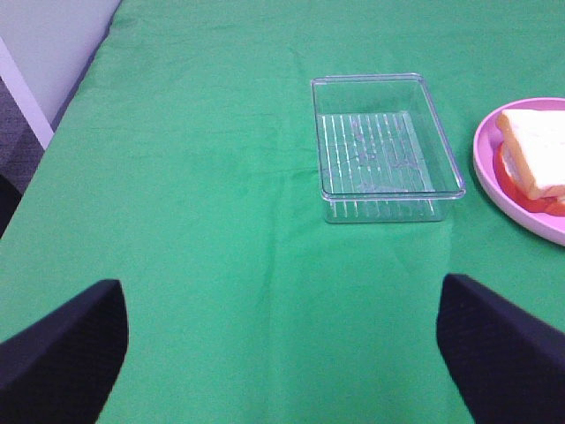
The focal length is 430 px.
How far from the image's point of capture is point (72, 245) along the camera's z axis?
0.432 m

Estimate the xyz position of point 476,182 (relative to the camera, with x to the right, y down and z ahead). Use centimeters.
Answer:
(21.1, -1.1, 47.4)

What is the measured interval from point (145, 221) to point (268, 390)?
0.210 m

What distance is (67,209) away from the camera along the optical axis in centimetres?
46.1

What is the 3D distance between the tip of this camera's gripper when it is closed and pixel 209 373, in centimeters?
26.1

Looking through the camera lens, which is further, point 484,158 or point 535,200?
point 484,158

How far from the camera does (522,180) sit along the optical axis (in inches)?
17.43

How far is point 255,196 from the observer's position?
18.41 inches

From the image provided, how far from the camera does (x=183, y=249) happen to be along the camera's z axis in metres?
0.425

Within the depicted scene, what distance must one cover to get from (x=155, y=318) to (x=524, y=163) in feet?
1.257

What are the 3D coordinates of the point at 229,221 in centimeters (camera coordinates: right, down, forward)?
(-5.3, 2.9, 44.6)

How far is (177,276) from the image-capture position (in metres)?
0.407

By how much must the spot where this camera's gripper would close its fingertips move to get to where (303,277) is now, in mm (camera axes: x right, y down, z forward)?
(21, 47, 282)

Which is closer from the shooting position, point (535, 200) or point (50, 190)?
point (535, 200)

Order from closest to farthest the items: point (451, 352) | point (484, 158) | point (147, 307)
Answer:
point (451, 352) → point (147, 307) → point (484, 158)

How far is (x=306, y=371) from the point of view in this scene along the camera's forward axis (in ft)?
1.143

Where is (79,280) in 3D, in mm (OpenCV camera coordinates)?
(-186, 81, 406)

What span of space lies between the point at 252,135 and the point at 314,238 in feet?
0.548

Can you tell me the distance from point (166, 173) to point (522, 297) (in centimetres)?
37.5

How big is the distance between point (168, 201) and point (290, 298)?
171 millimetres

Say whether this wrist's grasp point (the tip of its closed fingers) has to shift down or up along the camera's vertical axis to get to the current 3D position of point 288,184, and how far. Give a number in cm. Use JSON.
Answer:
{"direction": "up", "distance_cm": 4.1}

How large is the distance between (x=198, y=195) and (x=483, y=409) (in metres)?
0.397

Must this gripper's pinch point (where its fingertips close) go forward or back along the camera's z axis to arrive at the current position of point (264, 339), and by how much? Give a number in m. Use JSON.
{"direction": "forward", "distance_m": 0.245}

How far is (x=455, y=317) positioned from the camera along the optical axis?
0.362 ft

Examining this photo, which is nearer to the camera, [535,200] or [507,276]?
[507,276]

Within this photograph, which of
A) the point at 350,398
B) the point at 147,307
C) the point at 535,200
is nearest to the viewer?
the point at 350,398

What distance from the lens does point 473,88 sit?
58.1 centimetres
